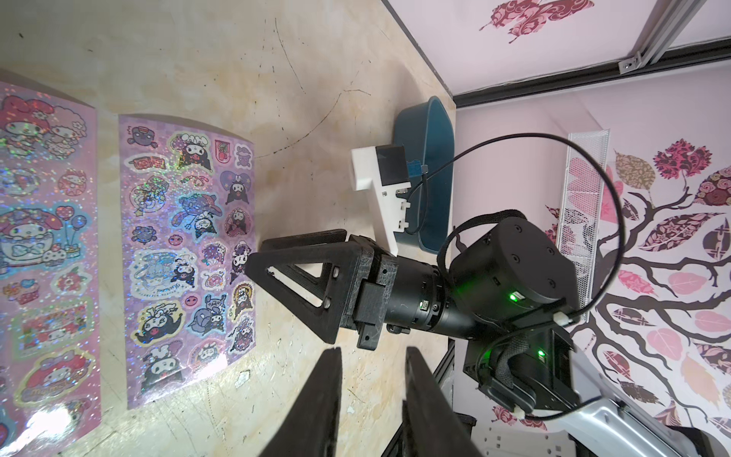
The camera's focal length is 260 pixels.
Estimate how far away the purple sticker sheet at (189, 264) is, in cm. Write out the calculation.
Physical size ~ 17.1 cm
Edges: (185, 127), (193, 382)
Size in pixels = sqrt((193 - 185)**2 + (382 - 127)**2) = 255 px
Depth = focal length * physical size / size in pixels = 260 * 17.1 / 255 = 17.4 cm
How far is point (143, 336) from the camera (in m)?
0.161
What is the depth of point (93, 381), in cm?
14.3
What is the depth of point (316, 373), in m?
0.079
